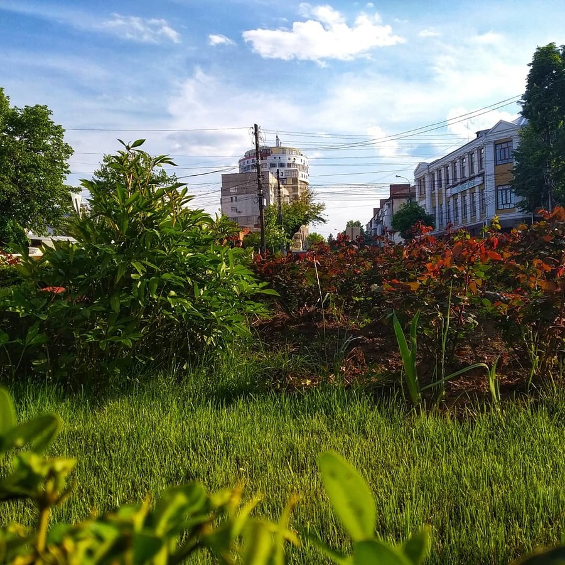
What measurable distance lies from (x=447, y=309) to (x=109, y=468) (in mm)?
2185

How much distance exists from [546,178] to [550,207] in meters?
1.87

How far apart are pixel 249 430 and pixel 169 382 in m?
1.05

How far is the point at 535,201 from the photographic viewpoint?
34.6 meters

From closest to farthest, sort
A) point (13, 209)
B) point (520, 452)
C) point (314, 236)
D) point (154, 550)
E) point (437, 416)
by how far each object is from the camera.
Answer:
point (154, 550) → point (520, 452) → point (437, 416) → point (13, 209) → point (314, 236)

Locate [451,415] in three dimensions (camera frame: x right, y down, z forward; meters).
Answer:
(0.96, 0.75, 2.89)

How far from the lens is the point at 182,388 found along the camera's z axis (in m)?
3.40

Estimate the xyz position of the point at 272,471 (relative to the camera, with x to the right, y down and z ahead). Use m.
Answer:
(-0.04, 0.80, 2.16)

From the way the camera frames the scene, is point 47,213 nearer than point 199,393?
No

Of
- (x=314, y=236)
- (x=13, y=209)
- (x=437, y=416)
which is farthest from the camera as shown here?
(x=314, y=236)

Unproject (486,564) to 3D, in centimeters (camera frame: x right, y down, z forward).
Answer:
(62, 85, 155)

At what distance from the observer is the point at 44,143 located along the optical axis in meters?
33.2

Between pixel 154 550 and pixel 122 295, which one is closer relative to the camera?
pixel 154 550

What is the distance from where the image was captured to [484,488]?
1930 millimetres

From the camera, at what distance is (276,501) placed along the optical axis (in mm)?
1893

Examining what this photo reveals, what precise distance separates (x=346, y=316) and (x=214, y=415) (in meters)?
2.84

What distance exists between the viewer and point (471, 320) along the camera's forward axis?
3129 mm

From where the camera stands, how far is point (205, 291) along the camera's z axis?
370 centimetres

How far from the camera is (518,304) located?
3.09m

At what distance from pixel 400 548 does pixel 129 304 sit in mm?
3152

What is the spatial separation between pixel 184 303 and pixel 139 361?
23.0 inches

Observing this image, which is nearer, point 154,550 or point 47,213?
point 154,550

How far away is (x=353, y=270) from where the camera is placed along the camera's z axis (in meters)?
5.36
